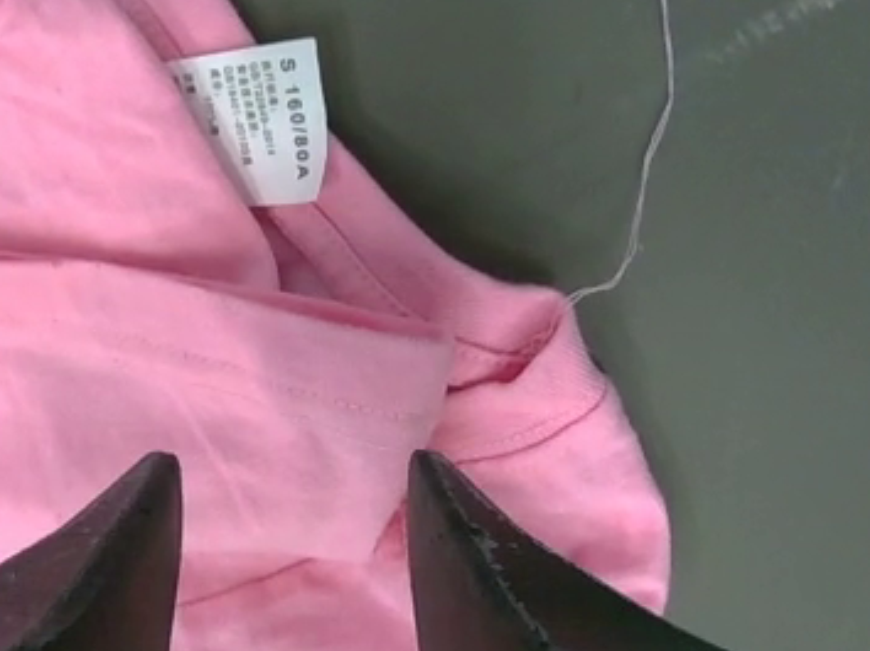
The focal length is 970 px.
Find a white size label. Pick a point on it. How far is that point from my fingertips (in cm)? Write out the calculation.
Where the fingertips would meet: at (292, 470), depth ≈ 14.9 cm
White size label: at (261, 119), depth ≈ 18.6 cm
Ahead = object depth - fingertip depth = 18.6 - 14.9 = 3.7 cm
Right of the fingertips ≈ -0.7 cm
Down from the fingertips ≈ -6.3 cm
Straight-line distance = √(ahead² + right² + down²) = √(3.7² + (-0.7)² + (-6.3)²) = 7.3 cm
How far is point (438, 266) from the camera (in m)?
0.180
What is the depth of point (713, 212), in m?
0.174
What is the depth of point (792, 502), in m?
0.187
